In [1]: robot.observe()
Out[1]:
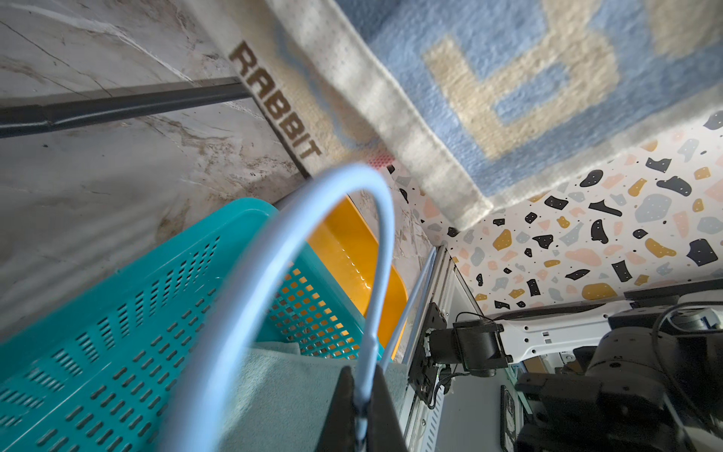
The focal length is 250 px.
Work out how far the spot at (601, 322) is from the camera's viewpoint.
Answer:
380 mm
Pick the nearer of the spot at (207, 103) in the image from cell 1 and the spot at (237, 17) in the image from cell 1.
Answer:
The spot at (237, 17) in the image from cell 1
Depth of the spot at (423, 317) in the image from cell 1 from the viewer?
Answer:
552 mm
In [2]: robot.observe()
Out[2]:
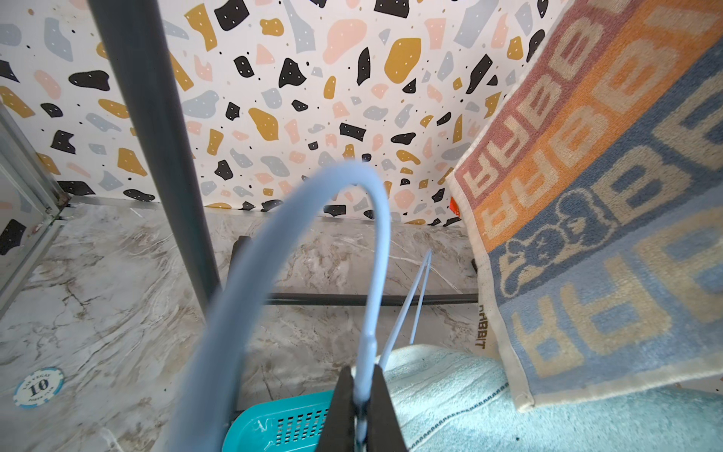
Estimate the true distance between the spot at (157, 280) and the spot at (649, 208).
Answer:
584 mm
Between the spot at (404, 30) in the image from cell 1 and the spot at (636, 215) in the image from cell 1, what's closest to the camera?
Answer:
The spot at (404, 30) in the image from cell 1
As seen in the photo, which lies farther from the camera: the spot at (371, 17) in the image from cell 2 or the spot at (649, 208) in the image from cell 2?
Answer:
The spot at (371, 17) in the image from cell 2
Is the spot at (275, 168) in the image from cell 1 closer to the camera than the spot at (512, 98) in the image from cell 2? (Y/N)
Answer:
N
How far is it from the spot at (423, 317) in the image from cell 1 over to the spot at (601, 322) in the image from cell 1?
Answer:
287 mm
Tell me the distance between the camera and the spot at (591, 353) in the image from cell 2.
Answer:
183 mm
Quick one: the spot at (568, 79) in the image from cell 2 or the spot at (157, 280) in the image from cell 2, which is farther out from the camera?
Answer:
The spot at (157, 280) in the image from cell 2
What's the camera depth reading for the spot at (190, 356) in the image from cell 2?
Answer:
364 mm
